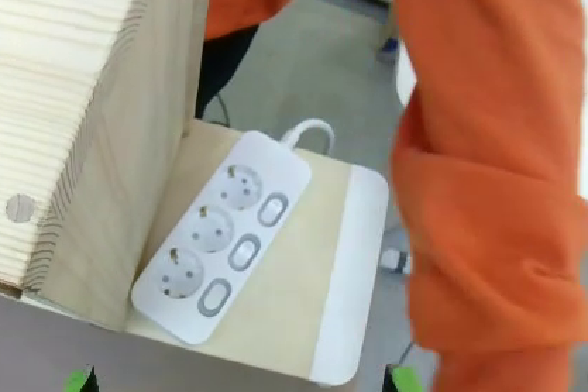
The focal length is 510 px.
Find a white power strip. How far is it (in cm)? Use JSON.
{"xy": [196, 274], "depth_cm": 37.8}
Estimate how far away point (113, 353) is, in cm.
44.0
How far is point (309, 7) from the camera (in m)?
1.640
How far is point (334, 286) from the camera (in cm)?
43.0
